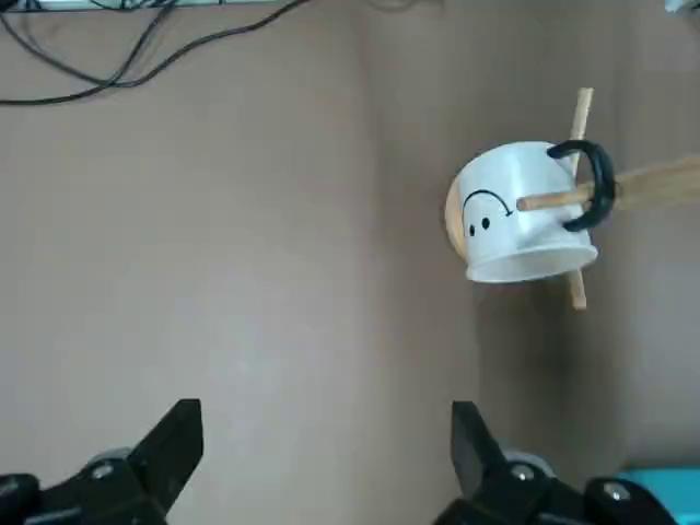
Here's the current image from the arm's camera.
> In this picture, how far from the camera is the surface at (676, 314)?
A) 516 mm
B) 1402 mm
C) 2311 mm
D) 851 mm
A
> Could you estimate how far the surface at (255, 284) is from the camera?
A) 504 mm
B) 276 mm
A
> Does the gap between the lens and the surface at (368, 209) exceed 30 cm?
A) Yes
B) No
A
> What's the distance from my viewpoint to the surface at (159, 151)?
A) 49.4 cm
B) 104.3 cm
A
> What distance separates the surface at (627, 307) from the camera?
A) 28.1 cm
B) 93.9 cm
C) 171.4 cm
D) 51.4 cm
D
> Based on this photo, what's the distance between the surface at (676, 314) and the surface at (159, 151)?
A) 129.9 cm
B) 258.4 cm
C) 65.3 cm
C
